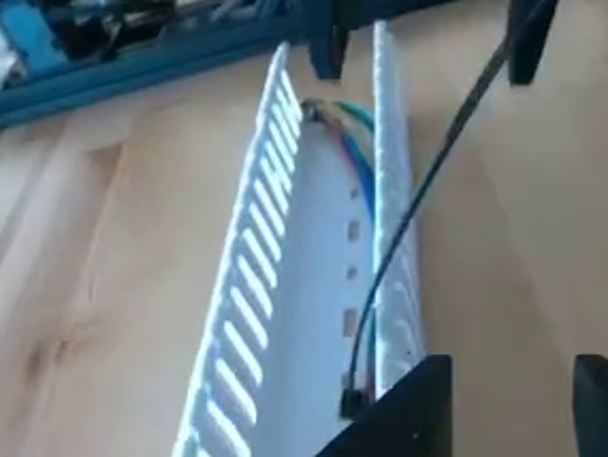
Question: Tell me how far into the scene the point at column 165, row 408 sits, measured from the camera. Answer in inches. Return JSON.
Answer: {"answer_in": 9.6}

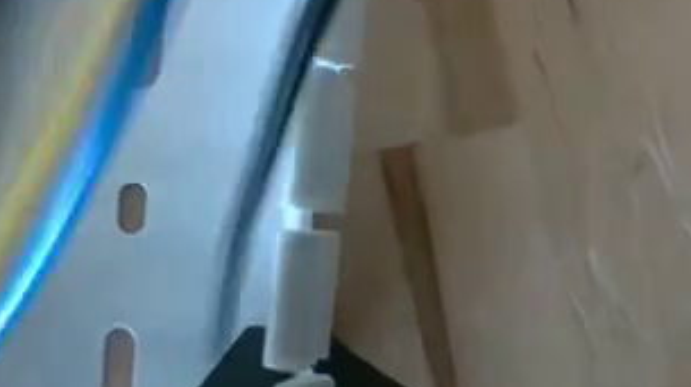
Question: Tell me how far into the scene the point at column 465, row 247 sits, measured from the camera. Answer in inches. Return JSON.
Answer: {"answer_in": 4.4}

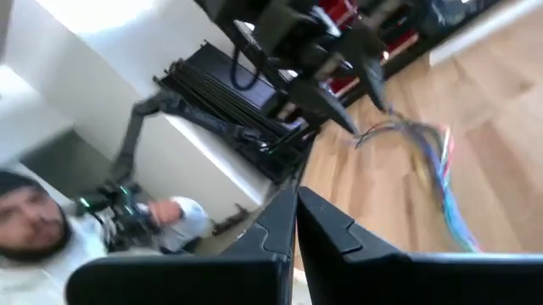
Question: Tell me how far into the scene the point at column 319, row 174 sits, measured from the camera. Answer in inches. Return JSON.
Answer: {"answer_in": 22.6}

